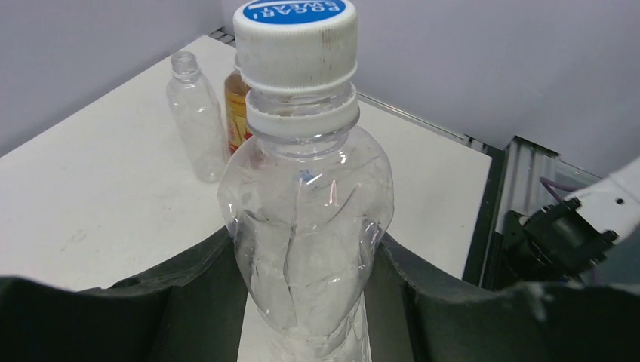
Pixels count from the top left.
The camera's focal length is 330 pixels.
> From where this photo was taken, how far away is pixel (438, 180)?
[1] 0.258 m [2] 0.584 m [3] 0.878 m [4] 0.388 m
[2] 0.584 m
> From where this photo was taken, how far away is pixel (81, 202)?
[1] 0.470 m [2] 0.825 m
[1] 0.470 m
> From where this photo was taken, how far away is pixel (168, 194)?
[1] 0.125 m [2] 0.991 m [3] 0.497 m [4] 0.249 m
[3] 0.497 m
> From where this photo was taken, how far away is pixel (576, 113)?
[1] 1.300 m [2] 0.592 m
[2] 0.592 m
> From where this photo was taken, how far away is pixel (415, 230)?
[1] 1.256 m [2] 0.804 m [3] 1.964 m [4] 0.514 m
[4] 0.514 m
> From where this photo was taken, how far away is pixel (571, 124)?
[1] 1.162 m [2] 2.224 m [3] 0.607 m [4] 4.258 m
[3] 0.607 m
